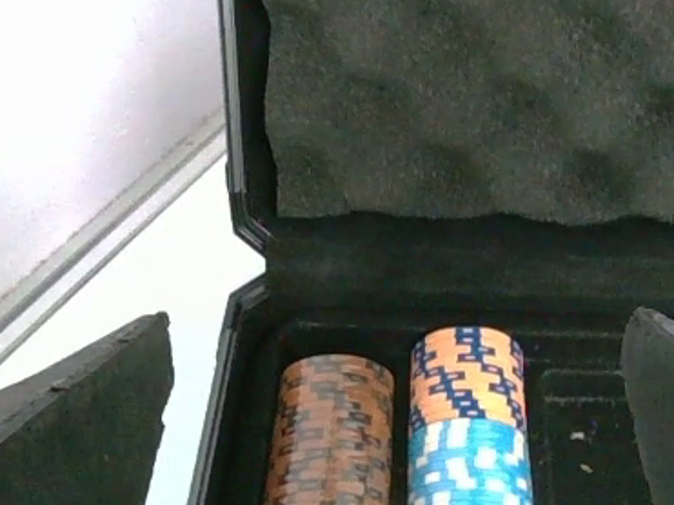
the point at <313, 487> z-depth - 23.6 cm.
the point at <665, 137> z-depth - 26.3 cm.
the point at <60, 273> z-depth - 41.1 cm.
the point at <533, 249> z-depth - 27.4 cm.
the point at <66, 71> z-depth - 37.7 cm.
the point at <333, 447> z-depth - 24.4 cm.
